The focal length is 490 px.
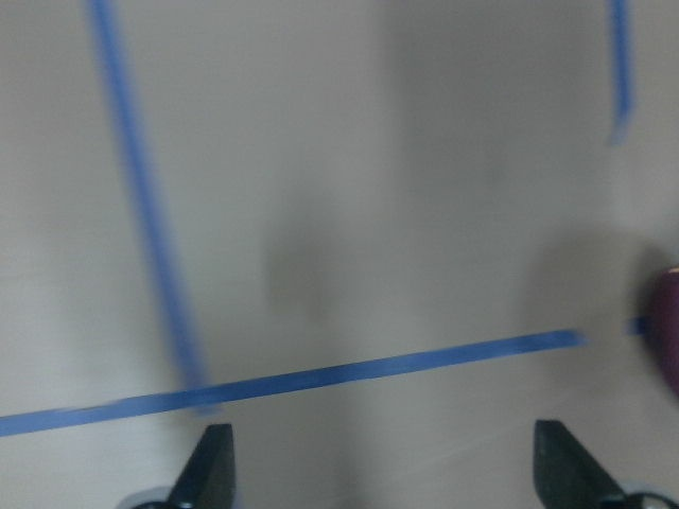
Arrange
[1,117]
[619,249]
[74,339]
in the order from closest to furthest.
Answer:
[1,117], [74,339], [619,249]

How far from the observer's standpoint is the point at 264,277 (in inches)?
9.72

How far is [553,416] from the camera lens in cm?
27.8

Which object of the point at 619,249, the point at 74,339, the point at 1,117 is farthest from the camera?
the point at 619,249

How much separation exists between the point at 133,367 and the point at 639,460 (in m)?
0.29

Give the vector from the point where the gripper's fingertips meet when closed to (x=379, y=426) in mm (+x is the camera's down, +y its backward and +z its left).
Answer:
(36, -107, -7)

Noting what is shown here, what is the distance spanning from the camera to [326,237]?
0.25 metres

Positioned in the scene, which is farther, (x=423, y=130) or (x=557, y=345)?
(x=557, y=345)

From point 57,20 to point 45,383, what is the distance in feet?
0.57

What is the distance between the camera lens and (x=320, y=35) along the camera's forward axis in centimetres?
23.0

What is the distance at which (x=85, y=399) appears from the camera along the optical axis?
0.815 ft

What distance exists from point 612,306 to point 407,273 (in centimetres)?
11.7

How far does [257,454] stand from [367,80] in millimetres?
202

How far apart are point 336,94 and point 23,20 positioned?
5.60 inches

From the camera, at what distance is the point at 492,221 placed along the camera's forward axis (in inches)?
10.01

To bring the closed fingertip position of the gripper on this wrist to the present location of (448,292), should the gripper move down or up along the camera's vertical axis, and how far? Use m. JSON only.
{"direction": "up", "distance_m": 0.038}

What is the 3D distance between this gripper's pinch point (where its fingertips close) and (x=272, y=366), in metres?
0.11

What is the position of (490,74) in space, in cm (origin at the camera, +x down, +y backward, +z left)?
(-8.8, -24.1, -7.2)

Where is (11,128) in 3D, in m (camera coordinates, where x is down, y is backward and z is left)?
(-0.057, -0.223, 0.152)

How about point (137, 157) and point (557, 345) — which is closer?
point (137, 157)

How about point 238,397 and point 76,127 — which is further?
point 238,397

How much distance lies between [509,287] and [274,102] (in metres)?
0.15

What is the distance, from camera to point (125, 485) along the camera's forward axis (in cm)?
25.9

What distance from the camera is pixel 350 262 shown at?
0.25 m

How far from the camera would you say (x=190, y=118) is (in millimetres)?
230

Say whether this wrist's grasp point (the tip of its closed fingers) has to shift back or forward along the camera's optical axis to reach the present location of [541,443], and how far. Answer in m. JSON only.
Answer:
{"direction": "back", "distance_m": 0.021}

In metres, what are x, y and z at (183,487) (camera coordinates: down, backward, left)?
(0.054, -0.112, 0.037)
